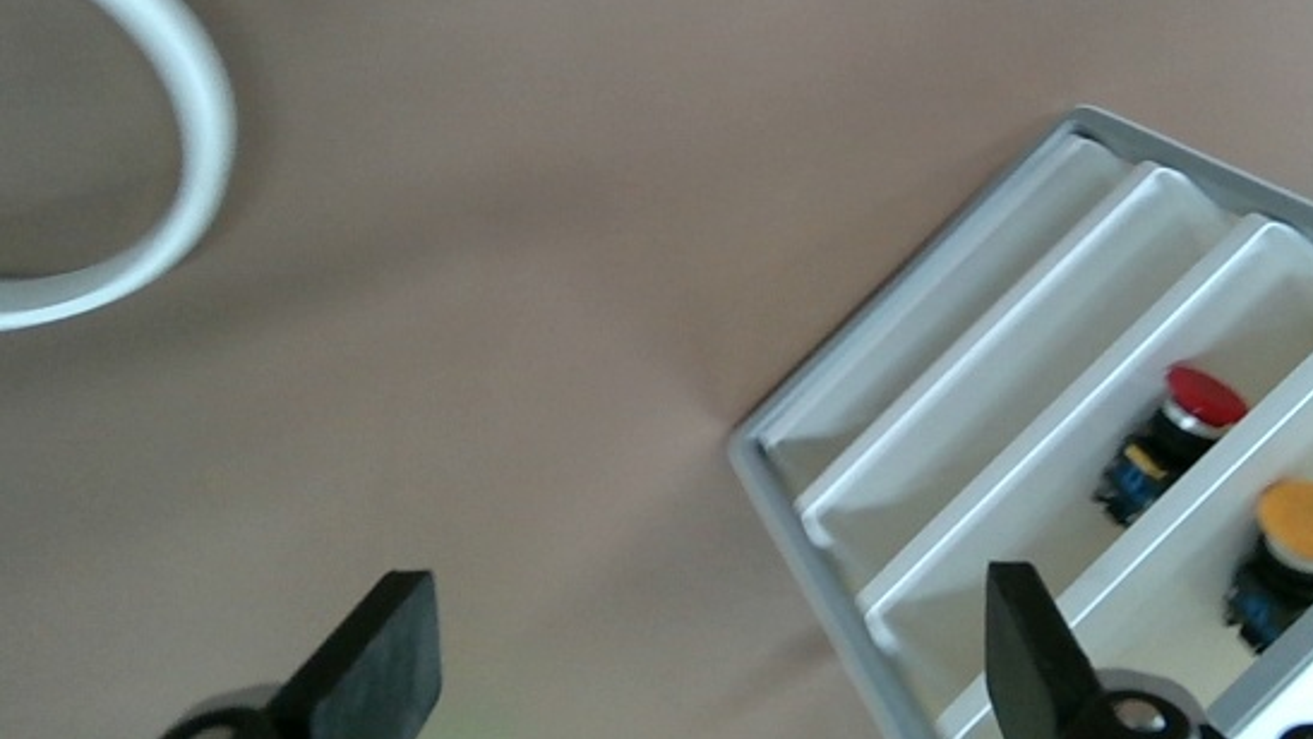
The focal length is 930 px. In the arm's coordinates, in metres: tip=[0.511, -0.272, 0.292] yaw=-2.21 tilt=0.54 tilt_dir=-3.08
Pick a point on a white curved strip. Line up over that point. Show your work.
White curved strip: at (207, 140)
Spot straight below the gripper: (503, 83)
Gap right in the image ≈ -0.116 m
Gap up in the image ≈ -0.002 m
Image right, in the arm's axes = (cos(yaw), sin(yaw)) = (cos(-2.21), sin(-2.21)) = (-0.597, -0.803)
Image up, in the arm's axes = (-sin(yaw), cos(yaw)) = (0.803, -0.597)
Move = gap right * image right + gap up * image up = -0.116 * (-0.597, -0.803) + (-0.002) * (0.803, -0.597) = (0.068, 0.094) m
New position = tip + move = (0.511, -0.272) + (0.068, 0.094) = (0.579, -0.178) m
Length of the move = sqrt(0.068^2 + 0.094^2) = 0.116 m
Lined up already (within 0.02 m)? 0.116 >= 0.02, so no
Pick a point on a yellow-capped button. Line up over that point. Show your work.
Yellow-capped button: at (1304, 526)
Spot straight below the gripper: (503, 83)
Gap right in the image ≈ 0.247 m
Gap up in the image ≈ -0.134 m
Image right, in the arm's axes = (cos(yaw), sin(yaw)) = (cos(-2.21), sin(-2.21)) = (-0.597, -0.803)
Image up, in the arm's axes = (-sin(yaw), cos(yaw)) = (0.803, -0.597)
Move = gap right * image right + gap up * image up = 0.247 * (-0.597, -0.803) + (-0.134) * (0.803, -0.597) = (-0.255, -0.118) m
New position = tip + move = (0.511, -0.272) + (-0.255, -0.118) = (0.256, -0.390) m
Length of the move = sqrt((-0.255)^2 + (-0.118)^2) = 0.281 m
Lined up already (within 0.02 m)? 0.281 >= 0.02, so no
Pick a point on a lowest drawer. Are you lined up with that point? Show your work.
Lowest drawer: at (958, 298)
Spot straight below the gripper: (503, 83)
Gap right in the image ≈ 0.222 m
Gap up in the image ≈ -0.146 m
Image right, in the arm's axes = (cos(yaw), sin(yaw)) = (cos(-2.21), sin(-2.21)) = (-0.597, -0.803)
Image up, in the arm's axes = (-sin(yaw), cos(yaw)) = (0.803, -0.597)
Move = gap right * image right + gap up * image up = 0.222 * (-0.597, -0.803) + (-0.146) * (0.803, -0.597) = (-0.250, -0.091) m
New position = tip + move = (0.511, -0.272) + (-0.250, -0.091) = (0.261, -0.363) m
Length of the move = sqrt((-0.250)^2 + (-0.091)^2) = 0.266 m
Lined up (within 0.02 m)? 0.266 >= 0.02, so no
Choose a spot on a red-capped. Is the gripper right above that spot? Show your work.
Red-capped: at (1194, 406)
Spot straight below the gripper: (503, 83)
Gap right in the image ≈ 0.257 m
Gap up in the image ≈ -0.131 m
Image right, in the arm's axes = (cos(yaw), sin(yaw)) = (cos(-2.21), sin(-2.21)) = (-0.597, -0.803)
Image up, in the arm's axes = (-sin(yaw), cos(yaw)) = (0.803, -0.597)
Move = gap right * image right + gap up * image up = 0.257 * (-0.597, -0.803) + (-0.131) * (0.803, -0.597) = (-0.259, -0.128) m
New position = tip + move = (0.511, -0.272) + (-0.259, -0.128) = (0.252, -0.400) m
Length of the move = sqrt((-0.259)^2 + (-0.128)^2) = 0.289 m
Lined up (within 0.02 m)? 0.289 >= 0.02, so no
